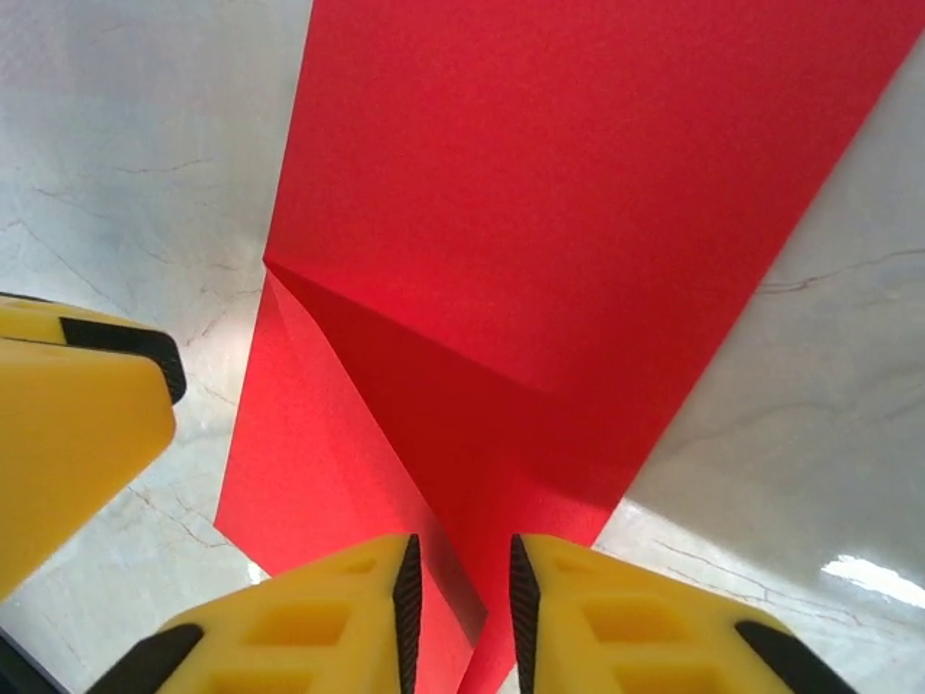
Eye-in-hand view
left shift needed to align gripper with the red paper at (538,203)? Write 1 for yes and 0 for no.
0
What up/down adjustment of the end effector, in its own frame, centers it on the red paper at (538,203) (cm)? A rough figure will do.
Go 5 cm up.
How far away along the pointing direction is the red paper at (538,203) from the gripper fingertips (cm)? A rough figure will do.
Still 3 cm.
